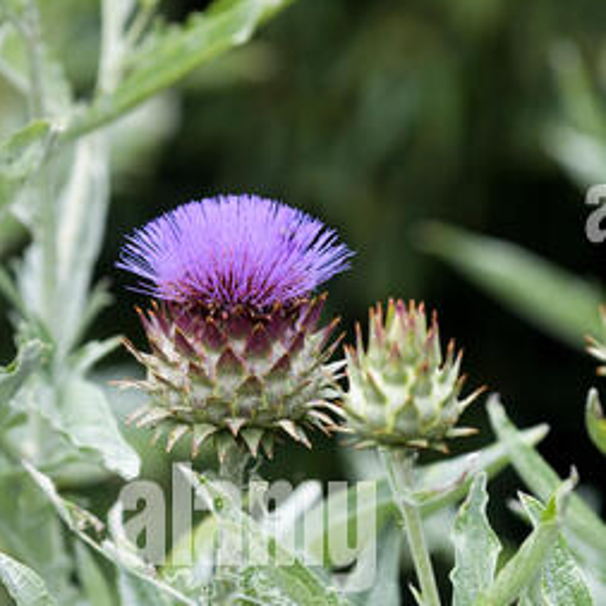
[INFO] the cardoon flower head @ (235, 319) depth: 68.8 centimeters
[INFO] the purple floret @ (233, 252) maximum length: 6.4 centimeters
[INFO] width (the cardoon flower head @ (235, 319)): 5.8 centimeters
